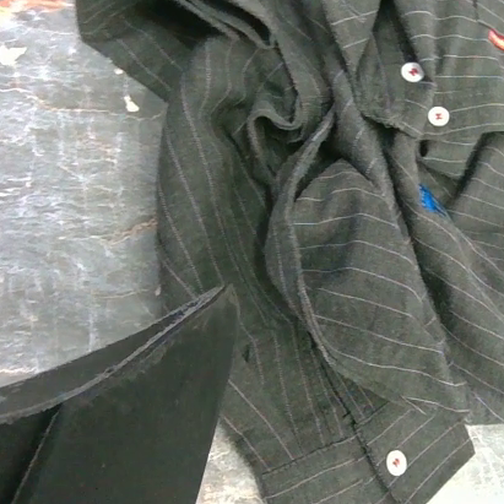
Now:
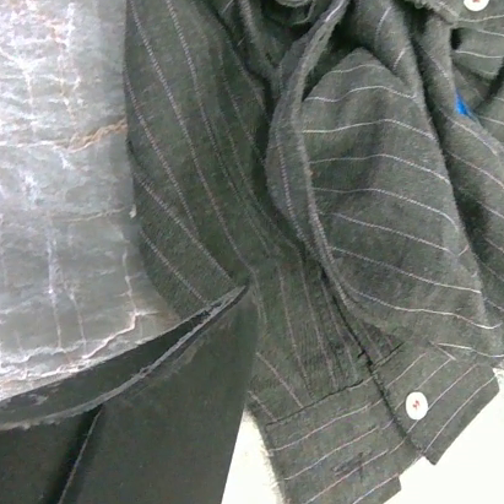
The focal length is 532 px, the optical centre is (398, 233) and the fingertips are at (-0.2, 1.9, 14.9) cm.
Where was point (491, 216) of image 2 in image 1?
[452, 291]
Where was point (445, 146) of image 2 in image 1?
[413, 234]
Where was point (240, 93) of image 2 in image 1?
[246, 196]
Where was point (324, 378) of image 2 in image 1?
[313, 434]
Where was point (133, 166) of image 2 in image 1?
[160, 254]
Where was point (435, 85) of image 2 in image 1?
[403, 186]
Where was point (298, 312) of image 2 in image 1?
[291, 375]
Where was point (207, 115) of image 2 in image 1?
[220, 214]
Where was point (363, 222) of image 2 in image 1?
[341, 294]
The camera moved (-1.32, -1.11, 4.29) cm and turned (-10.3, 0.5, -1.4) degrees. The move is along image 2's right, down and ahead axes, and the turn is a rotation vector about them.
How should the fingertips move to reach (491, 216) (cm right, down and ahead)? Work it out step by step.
Match in image 1: (452, 291)
Lens distortion: small
With the camera's turn undone = (452, 291) rotated by (10.3, -0.5, 1.4) degrees = (447, 196)
Shift in x = 447 - 491 = -44 px
Pixels from centre = 447 - 398 = 49 px
Depth = (focal length * move right - pixels from centre * move ahead) / shift = (532 * (-1.32) - 49 * 4.29) / (-44) = (-702.24 - 210.21) / (-44) = -912.45 / (-44) = 20.7 cm
Right of the camera = (x - centre x) * depth / focal length = (491 - 398) * 20.7 / 532 = 3.6 cm
Down from the camera = (y - centre y) * depth / focal length = (216 - 233) * 20.7 / 532 = -0.7 cm
Offset = (right, down, depth) - fingertips = (3.6, -0.7, 20.7) - (-0.2, 1.9, 14.9) = (3.8, -2.6, 5.8) cm
Would closing now pinch that exact spot? no
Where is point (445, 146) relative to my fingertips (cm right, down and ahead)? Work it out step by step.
Match in image 1: (413, 234)
Lens distortion: small
With the camera's turn undone = (413, 234) rotated by (10.3, -0.5, 1.4) degrees = (410, 138)
Shift in x = 410 - 445 = -35 px
Pixels from centre = 410 - 398 = 12 px
Depth = (focal length * move right - pixels from centre * move ahead) / shift = (532 * (-1.32) - 12 * 4.29) / (-35) = (-702.24 - 51.48) / (-35) = -753.72 / (-35) = 21.5 cm
Right of the camera = (x - centre x) * depth / focal length = (445 - 398) * 21.5 / 532 = 1.9 cm
Down from the camera = (y - centre y) * depth / focal length = (146 - 233) * 21.5 / 532 = -3.5 cm
Offset = (right, down, depth) - fingertips = (1.9, -3.5, 21.5) - (-0.2, 1.9, 14.9) = (2.1, -5.4, 6.6) cm
Would closing now pinch that exact spot? no
